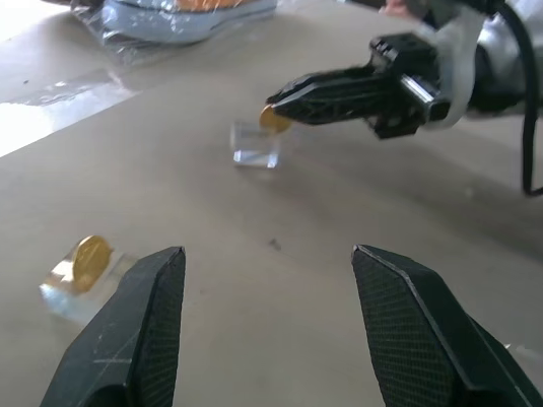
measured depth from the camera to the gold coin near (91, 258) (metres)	0.17
